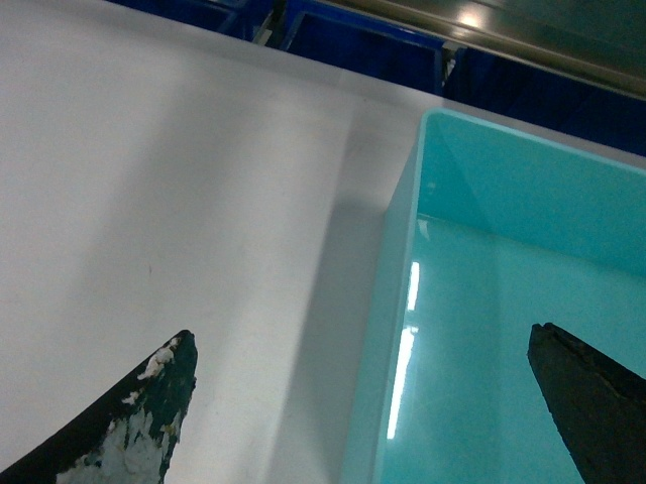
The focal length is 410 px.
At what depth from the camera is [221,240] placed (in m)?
0.29

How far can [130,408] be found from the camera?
0.07m

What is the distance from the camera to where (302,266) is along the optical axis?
291 mm

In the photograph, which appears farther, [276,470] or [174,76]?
[174,76]

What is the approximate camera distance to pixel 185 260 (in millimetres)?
278

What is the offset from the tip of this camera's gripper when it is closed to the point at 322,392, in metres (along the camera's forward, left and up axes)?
(0.152, 0.015, -0.065)

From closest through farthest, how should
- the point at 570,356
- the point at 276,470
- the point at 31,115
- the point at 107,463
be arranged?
the point at 107,463
the point at 570,356
the point at 276,470
the point at 31,115

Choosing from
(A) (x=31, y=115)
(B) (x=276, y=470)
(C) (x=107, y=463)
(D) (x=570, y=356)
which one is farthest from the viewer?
(A) (x=31, y=115)

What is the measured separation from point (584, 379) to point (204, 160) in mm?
298

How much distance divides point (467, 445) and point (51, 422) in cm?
23.9

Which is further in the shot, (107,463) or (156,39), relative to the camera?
(156,39)

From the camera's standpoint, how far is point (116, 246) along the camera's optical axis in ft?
0.90

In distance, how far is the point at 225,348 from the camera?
0.834 feet

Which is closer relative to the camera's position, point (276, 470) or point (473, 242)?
point (276, 470)

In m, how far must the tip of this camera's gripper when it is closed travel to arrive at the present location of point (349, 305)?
0.18

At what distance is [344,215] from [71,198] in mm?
195

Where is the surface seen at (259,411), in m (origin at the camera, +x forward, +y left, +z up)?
(0.241, 0.043, -0.095)

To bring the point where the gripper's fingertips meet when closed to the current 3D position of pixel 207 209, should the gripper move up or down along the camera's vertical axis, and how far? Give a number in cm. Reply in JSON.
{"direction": "up", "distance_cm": 5.4}

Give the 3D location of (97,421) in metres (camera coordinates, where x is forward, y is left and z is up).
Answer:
(0.067, 0.039, -0.028)

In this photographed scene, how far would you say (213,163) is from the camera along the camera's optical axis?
32.0 centimetres

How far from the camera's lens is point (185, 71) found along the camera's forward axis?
0.36 metres

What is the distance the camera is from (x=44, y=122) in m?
0.31

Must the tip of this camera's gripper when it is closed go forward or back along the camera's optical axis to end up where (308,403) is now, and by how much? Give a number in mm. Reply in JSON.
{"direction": "forward", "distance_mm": 147}

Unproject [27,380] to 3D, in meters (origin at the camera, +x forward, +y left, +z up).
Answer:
(0.227, 0.170, -0.072)

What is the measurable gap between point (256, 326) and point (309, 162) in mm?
144

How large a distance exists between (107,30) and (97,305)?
270mm
